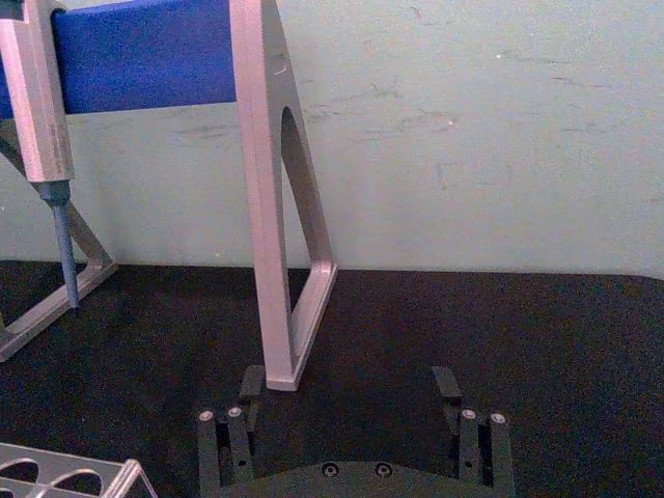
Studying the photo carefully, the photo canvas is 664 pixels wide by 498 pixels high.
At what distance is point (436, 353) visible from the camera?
32.7 cm

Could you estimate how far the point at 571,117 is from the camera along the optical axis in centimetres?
34.3

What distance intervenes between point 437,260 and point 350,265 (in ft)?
0.307

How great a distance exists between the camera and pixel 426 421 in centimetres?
27.4

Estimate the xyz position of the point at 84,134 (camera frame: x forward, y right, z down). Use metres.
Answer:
(0.446, -0.270, -0.127)

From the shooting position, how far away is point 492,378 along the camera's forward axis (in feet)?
0.984

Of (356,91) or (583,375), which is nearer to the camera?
(583,375)

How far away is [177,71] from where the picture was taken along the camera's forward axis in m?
0.266

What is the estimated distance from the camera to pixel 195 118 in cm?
41.2

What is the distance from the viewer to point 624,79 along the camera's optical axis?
0.323m

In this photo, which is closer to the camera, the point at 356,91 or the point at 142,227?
the point at 356,91

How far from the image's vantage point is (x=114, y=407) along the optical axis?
313 millimetres

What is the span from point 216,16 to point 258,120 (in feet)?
0.225

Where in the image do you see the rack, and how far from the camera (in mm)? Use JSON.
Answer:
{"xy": [122, 476], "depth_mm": 174}

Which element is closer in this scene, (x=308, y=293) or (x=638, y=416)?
(x=638, y=416)

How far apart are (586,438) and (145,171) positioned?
1.525 feet

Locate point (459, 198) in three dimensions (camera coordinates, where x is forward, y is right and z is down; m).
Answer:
(0.395, 0.125, -0.049)

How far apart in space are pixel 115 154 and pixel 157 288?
157mm
